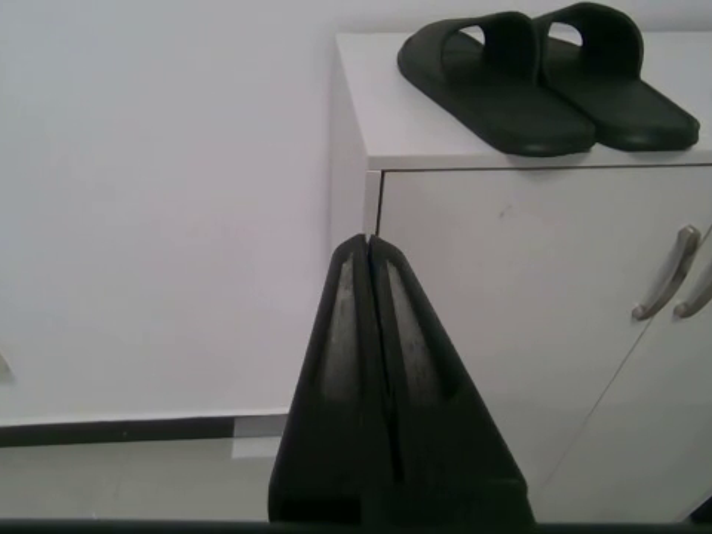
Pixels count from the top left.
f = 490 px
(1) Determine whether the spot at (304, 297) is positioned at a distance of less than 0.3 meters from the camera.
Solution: no
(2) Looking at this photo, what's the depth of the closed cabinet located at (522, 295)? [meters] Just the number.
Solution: 0.347
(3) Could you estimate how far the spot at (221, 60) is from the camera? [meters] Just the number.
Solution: 0.463
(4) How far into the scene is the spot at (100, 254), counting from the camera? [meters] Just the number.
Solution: 0.571
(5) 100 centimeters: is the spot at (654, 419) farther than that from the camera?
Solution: no
